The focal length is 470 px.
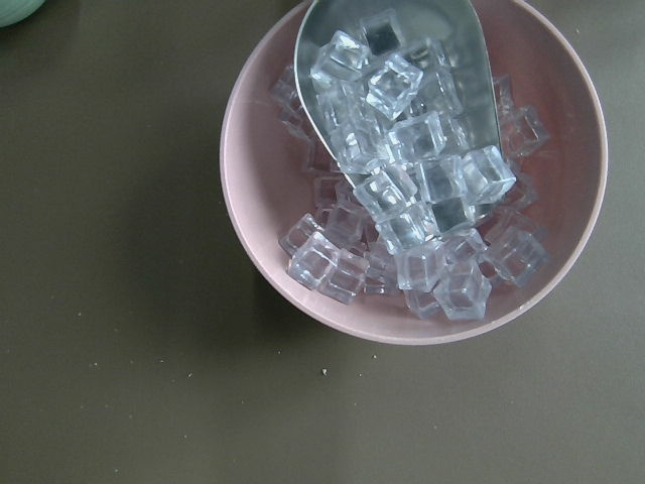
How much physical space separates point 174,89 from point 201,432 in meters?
0.269

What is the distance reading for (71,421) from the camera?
35.6cm

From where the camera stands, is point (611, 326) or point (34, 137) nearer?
point (611, 326)

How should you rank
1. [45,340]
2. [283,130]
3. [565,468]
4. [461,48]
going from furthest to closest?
[45,340], [565,468], [283,130], [461,48]

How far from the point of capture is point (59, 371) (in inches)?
14.21

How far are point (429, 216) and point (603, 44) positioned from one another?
218 millimetres

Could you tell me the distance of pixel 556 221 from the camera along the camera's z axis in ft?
0.932

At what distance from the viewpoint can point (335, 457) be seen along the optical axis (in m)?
0.333

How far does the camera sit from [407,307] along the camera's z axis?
0.285 m

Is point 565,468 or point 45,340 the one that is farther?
point 45,340

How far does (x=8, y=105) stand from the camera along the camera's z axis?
0.392m

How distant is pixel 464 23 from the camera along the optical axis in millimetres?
245

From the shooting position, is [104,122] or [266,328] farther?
[104,122]

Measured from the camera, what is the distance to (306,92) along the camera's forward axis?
0.246 m

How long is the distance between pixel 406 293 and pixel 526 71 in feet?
0.488

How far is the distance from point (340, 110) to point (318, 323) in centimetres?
16.0

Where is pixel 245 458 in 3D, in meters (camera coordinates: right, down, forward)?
(-0.057, 0.159, 0.340)

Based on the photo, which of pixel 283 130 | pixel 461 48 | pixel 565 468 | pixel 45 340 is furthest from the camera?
pixel 45 340

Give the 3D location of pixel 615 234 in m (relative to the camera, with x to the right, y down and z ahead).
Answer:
(0.207, -0.004, 0.330)

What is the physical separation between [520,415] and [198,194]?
0.287 meters

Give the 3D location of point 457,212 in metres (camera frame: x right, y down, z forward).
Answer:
(0.074, -0.016, 0.257)

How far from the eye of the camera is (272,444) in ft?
1.112

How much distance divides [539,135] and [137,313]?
309mm
